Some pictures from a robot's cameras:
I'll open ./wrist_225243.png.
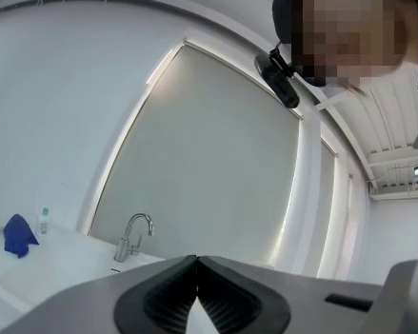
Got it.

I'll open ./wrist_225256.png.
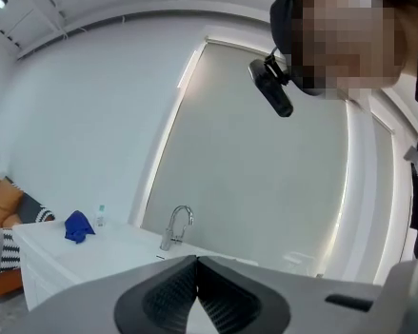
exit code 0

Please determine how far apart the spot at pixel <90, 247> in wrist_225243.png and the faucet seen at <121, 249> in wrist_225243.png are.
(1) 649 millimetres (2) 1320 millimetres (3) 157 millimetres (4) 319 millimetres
3
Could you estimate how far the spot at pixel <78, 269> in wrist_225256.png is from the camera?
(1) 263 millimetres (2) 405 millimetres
1
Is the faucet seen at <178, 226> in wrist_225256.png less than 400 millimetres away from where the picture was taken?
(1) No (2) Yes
1
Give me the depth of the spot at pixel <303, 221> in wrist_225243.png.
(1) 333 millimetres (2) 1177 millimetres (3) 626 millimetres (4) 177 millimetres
2
